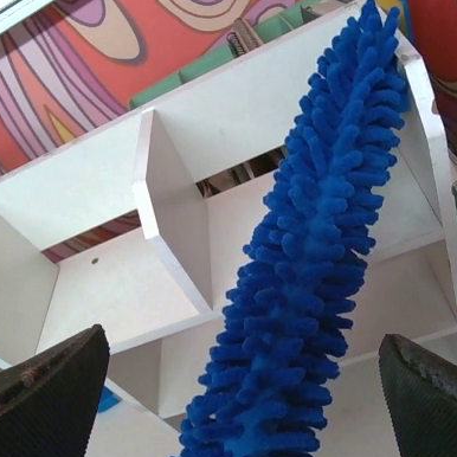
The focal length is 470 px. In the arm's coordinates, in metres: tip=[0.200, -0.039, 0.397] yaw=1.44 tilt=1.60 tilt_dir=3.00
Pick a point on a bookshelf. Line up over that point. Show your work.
Bookshelf: pixel (156, 282)
Going straight down, the gripper lands at: (315, 432)
Gap right in the image ~ -0.155 m
Gap up in the image ~ 0.198 m
Image right, in the arm's axes = (cos(yaw), sin(yaw)) = (cos(1.44), sin(1.44)) = (0.130, 0.991)
Image up, in the arm's axes = (-sin(yaw), cos(yaw)) = (-0.991, 0.130)
Move = gap right * image right + gap up * image up = -0.155 * (0.130, 0.991) + 0.198 * (-0.991, 0.130) = (-0.216, -0.128) m
Goal = tip + move = (0.200, -0.039) + (-0.216, -0.128) = (-0.016, -0.167) m
Length of the move = sqrt((-0.216)**2 + (-0.128)**2) = 0.251 m
Lined up already (within 0.02 m)? 0.251 >= 0.02, so no
